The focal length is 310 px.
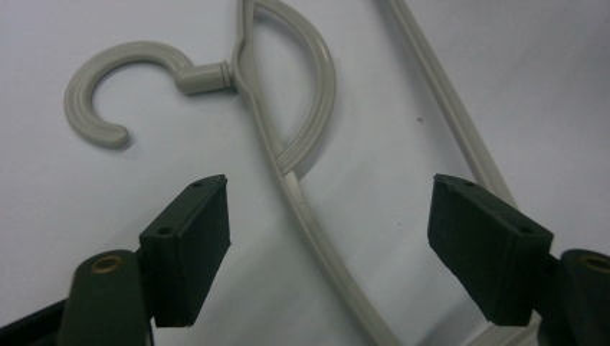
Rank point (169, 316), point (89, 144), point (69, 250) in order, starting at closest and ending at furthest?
point (169, 316) → point (69, 250) → point (89, 144)

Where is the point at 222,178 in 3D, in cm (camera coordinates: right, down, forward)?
(-2.5, 0.1, 9.5)

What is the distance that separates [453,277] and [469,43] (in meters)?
0.147

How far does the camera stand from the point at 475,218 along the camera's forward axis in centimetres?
7.9

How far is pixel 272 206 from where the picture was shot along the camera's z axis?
142mm

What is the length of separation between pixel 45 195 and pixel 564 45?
303 millimetres

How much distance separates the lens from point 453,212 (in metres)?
0.088

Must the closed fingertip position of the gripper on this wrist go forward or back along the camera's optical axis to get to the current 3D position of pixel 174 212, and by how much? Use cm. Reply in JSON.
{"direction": "back", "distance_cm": 3.8}

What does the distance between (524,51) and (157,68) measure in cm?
22.2

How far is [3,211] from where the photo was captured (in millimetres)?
131

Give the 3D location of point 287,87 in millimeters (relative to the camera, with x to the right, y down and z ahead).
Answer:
(-10, -47, 171)

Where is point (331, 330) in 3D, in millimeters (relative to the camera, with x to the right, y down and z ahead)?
(10, 62, 122)

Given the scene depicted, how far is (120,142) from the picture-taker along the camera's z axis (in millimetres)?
146

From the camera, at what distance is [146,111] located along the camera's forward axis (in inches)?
6.22

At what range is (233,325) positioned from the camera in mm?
120

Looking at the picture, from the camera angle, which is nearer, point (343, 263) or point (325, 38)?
point (343, 263)

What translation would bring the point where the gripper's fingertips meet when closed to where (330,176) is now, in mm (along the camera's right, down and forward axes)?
(2, -6, 37)

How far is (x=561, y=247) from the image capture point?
0.472 feet

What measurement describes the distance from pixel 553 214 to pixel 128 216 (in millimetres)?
198

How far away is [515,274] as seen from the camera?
0.069 meters

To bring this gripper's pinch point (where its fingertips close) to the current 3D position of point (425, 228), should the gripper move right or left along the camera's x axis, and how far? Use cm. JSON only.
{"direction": "right", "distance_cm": 4.5}

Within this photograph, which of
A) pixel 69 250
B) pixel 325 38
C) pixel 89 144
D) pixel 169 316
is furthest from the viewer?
pixel 325 38

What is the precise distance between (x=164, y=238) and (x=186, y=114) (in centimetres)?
10.8

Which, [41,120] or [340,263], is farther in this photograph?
[41,120]

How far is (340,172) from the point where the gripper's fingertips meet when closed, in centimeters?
4.0

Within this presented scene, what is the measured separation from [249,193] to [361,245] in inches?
2.18

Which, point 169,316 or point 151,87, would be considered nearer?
point 169,316
